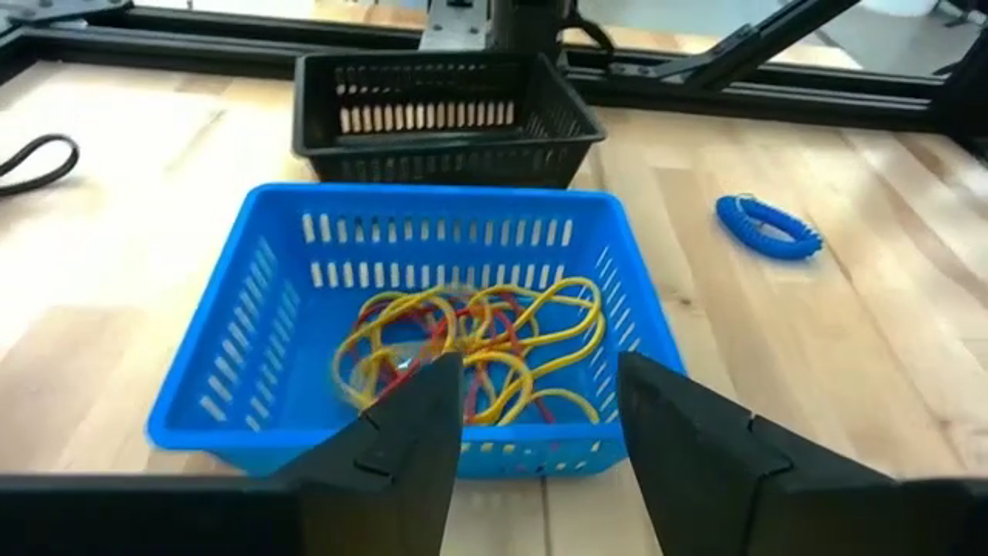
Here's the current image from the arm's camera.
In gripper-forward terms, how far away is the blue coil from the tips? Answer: 8.1 inches from the fingertips.
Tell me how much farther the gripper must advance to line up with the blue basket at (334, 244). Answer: 4.3 inches more.
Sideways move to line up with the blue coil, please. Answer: Maybe 5.6 inches right.
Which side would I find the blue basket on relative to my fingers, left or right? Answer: Left, judging by the image.
